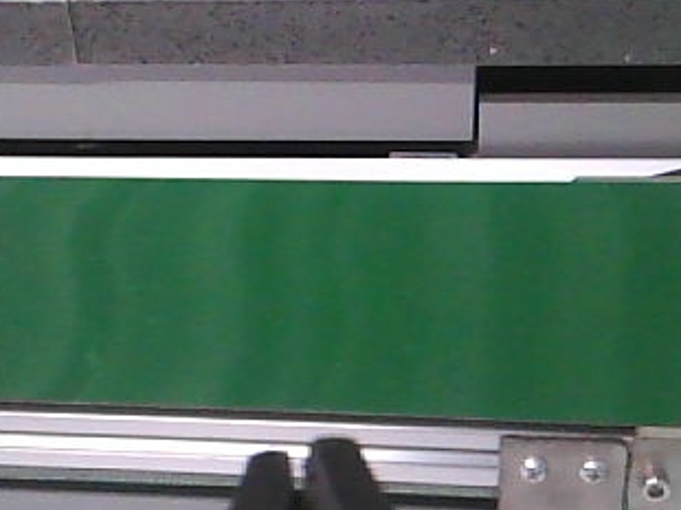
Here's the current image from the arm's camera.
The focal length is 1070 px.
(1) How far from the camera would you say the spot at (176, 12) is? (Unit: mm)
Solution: 543
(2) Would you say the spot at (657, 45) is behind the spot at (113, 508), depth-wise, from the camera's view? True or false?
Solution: true
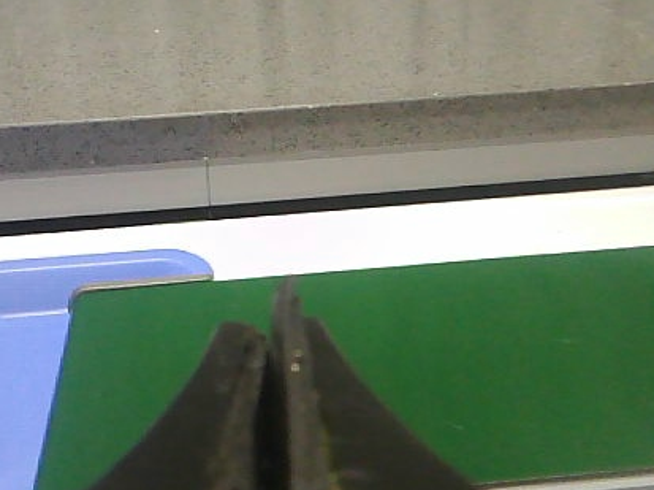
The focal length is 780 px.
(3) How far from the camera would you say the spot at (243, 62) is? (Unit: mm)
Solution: 639
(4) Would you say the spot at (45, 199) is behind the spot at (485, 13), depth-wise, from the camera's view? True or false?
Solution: false
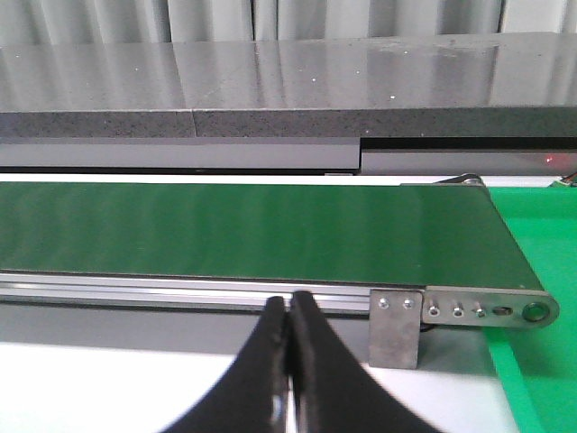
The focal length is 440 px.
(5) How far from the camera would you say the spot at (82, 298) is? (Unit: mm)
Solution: 326
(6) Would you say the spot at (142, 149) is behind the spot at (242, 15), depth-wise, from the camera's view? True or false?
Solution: false
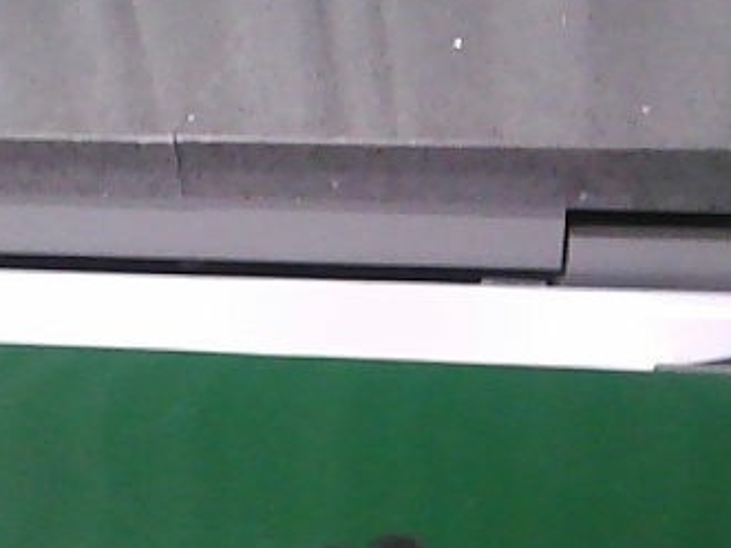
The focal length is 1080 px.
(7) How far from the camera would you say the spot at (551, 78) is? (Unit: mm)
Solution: 619
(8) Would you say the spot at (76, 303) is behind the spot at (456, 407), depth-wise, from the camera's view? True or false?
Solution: true
